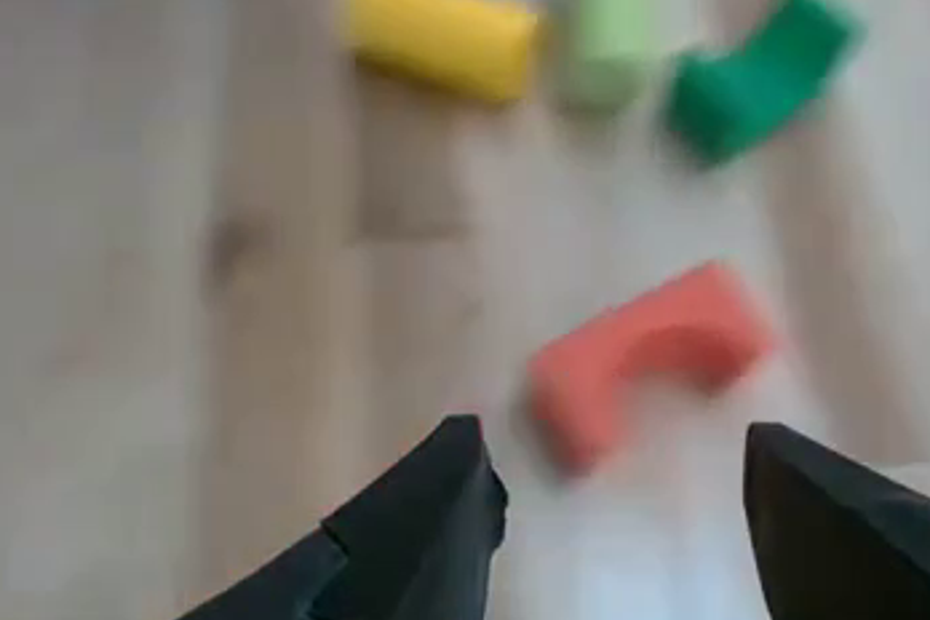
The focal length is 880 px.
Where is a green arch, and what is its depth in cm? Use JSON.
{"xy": [765, 73], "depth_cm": 28.8}
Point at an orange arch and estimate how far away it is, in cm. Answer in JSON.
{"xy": [648, 364], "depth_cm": 23.5}
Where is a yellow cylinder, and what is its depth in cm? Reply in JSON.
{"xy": [442, 28], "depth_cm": 27.7}
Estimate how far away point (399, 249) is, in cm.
26.9
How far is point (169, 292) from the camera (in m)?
0.256
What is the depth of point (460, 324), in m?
0.259
